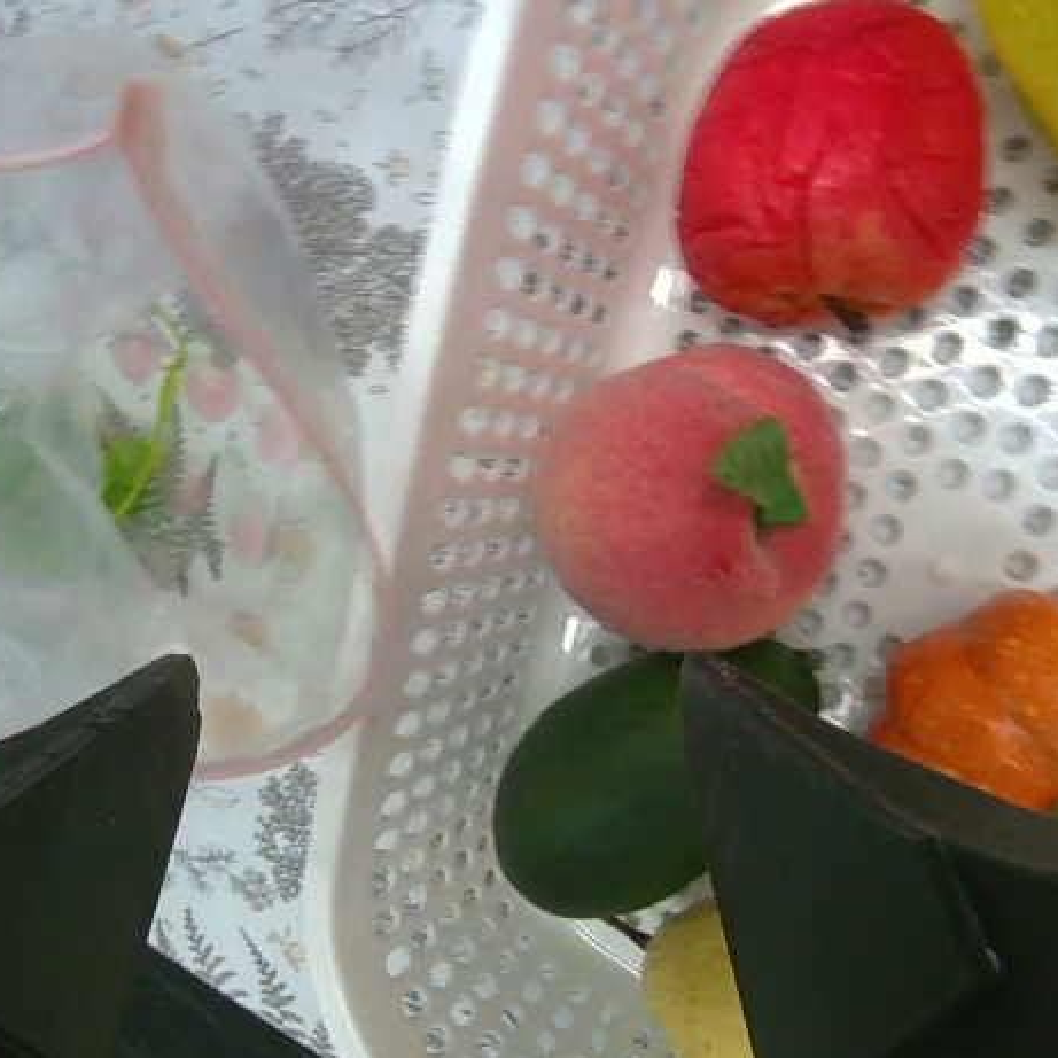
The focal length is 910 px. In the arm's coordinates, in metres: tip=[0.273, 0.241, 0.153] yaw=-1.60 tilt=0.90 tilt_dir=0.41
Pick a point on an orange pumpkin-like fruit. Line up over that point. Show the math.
Orange pumpkin-like fruit: at (1038, 698)
Spot straight below the gripper: (595, 616)
Offset right in the image: about 0.092 m
Offset up in the image: about -0.011 m
Image right, in the arm's axes = (cos(yaw), sin(yaw)) = (cos(-1.60), sin(-1.60)) = (-0.029, -1.000)
Image up, in the arm's axes = (-sin(yaw), cos(yaw)) = (1.000, -0.029)
Move = offset right * image right + offset up * image up = 0.092 * (-0.029, -1.000) + (-0.011) * (1.000, -0.029) = (-0.014, -0.092) m
Goal = tip + move = (0.273, 0.241) + (-0.014, -0.092) = (0.259, 0.149) m
Distance to move = sqrt((-0.014)^2 + (-0.092)^2) = 0.093 m
Already lined up (within 0.02 m)? 0.093 >= 0.02, so no
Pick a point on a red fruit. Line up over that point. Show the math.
Red fruit: at (836, 159)
Spot straight below the gripper: (595, 616)
Offset right in the image: about 0.052 m
Offset up in the image: about 0.095 m
Image right, in the arm's axes = (cos(yaw), sin(yaw)) = (cos(-1.60), sin(-1.60)) = (-0.029, -1.000)
Image up, in the arm's axes = (-sin(yaw), cos(yaw)) = (1.000, -0.029)
Move = offset right * image right + offset up * image up = 0.052 * (-0.029, -1.000) + 0.095 * (1.000, -0.029) = (0.093, -0.055) m
Goal = tip + move = (0.273, 0.241) + (0.093, -0.055) = (0.366, 0.186) m
Distance to move = sqrt(0.093^2 + (-0.055)^2) = 0.108 m
Already lined up (within 0.02 m)? 0.108 >= 0.02, so no
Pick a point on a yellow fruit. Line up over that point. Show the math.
Yellow fruit: at (691, 997)
Spot straight below the gripper: (595, 616)
Offset right in the image: about 0.026 m
Offset up in the image: about -0.091 m
Image right, in the arm's axes = (cos(yaw), sin(yaw)) = (cos(-1.60), sin(-1.60)) = (-0.029, -1.000)
Image up, in the arm's axes = (-sin(yaw), cos(yaw)) = (1.000, -0.029)
Move = offset right * image right + offset up * image up = 0.026 * (-0.029, -1.000) + (-0.091) * (1.000, -0.029) = (-0.092, -0.023) m
Goal = tip + move = (0.273, 0.241) + (-0.092, -0.023) = (0.181, 0.218) m
Distance to move = sqrt((-0.092)^2 + (-0.023)^2) = 0.095 m
Already lined up (within 0.02 m)? 0.095 >= 0.02, so no
